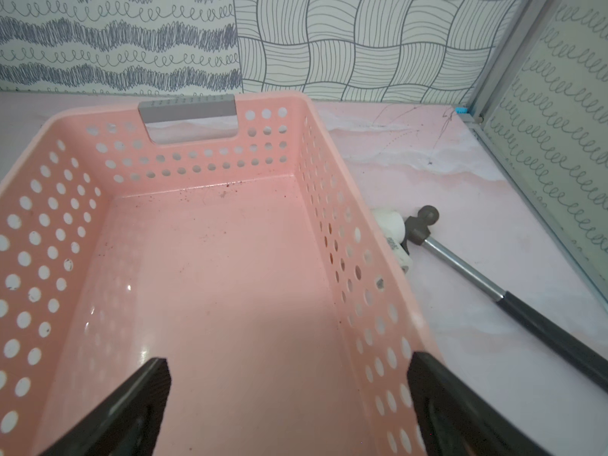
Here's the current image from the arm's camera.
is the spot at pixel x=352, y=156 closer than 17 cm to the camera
No
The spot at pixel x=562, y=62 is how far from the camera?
Approximately 33 cm
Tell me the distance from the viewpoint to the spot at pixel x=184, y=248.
Approximately 22 cm
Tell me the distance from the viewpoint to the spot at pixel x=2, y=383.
Approximately 12 cm
